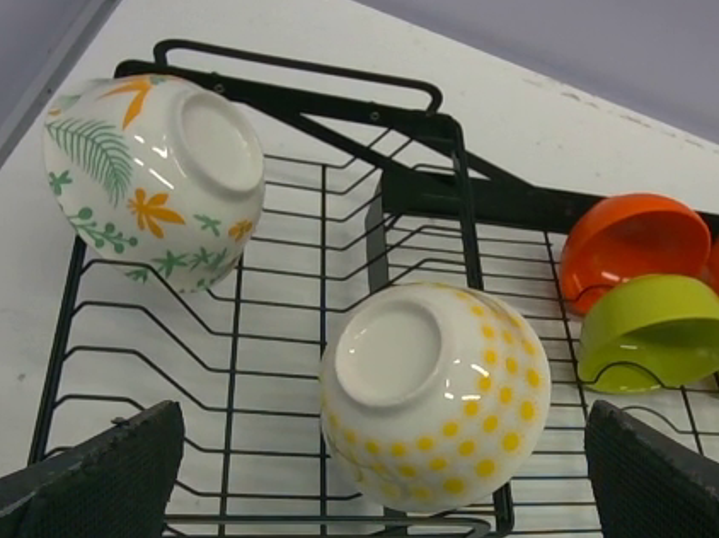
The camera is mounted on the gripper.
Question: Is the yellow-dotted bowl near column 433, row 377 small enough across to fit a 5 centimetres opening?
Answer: no

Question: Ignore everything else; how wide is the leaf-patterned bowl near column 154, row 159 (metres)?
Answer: Approximately 0.090 metres.

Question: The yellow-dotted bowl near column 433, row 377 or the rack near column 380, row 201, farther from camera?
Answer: The rack is further away.

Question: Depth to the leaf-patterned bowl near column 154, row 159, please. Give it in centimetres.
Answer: Somewhere near 27.2 centimetres.

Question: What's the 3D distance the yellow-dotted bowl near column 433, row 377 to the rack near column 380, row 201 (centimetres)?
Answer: Estimated: 22.4 centimetres.

